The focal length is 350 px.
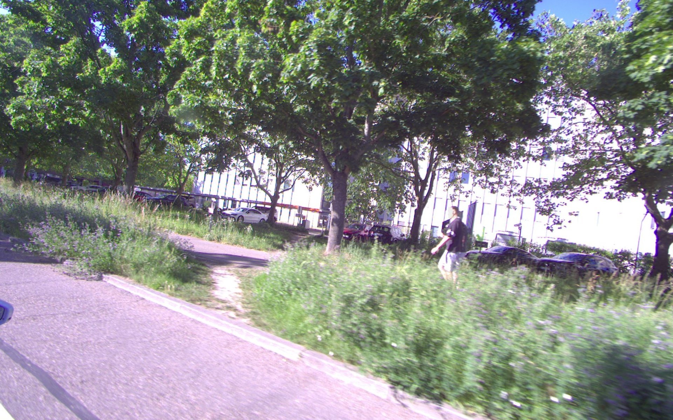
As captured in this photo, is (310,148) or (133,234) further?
(310,148)

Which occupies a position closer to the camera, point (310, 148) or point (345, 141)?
point (345, 141)

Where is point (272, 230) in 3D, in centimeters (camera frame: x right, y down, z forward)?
(-469, 76, 2497)

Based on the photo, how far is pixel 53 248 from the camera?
239 inches

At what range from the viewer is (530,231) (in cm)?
5101

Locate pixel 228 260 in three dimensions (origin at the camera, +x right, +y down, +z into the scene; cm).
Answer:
(-265, 97, 837)

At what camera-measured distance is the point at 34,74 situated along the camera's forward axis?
38.9 feet

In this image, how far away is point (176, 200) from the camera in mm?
32597

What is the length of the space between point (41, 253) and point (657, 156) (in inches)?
479

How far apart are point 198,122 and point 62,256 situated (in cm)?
496

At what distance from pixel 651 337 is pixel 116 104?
17312 mm

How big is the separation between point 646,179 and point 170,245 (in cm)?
1270

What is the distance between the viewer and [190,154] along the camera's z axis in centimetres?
3434

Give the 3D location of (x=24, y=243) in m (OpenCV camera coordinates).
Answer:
(-6.35, 0.47, 7.00)

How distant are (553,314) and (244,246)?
367 inches

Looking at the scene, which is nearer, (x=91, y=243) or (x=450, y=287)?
(x=450, y=287)

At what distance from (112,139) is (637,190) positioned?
24380 mm

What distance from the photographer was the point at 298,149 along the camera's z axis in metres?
12.4

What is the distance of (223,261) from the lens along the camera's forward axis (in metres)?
8.24

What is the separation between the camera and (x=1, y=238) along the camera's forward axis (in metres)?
7.92

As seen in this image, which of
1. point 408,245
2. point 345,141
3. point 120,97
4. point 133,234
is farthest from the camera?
point 408,245

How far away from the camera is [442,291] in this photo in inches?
206

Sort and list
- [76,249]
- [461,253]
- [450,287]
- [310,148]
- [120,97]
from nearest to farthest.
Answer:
[450,287], [76,249], [461,253], [310,148], [120,97]
